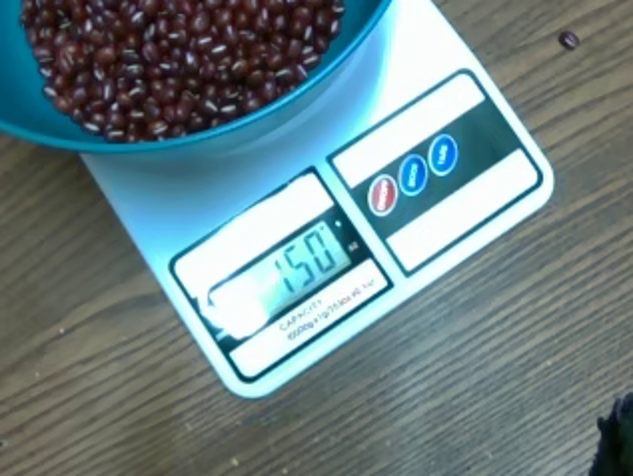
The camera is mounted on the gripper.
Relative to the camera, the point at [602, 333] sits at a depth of 261 millimetres.
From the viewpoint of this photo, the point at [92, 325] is 264 millimetres away.
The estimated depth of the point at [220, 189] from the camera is 249 millimetres.
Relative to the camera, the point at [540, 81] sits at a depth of 279 millimetres.
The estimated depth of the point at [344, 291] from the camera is 249 millimetres.
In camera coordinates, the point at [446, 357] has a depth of 260 millimetres.
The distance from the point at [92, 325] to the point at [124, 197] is 56 millimetres.
